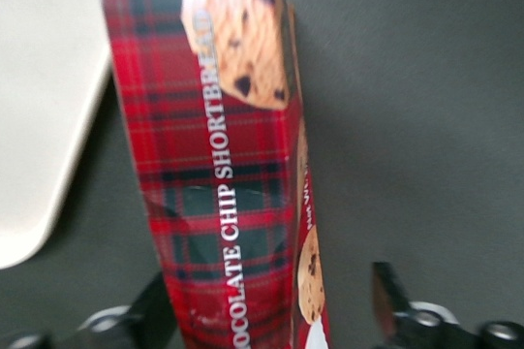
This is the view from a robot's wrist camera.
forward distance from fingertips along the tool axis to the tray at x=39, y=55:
0.013 meters.
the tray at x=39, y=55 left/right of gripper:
Left.
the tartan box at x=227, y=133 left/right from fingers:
Left: 0.008 meters.
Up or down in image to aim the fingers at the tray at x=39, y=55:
Up.
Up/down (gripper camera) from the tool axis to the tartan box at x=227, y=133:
Up.
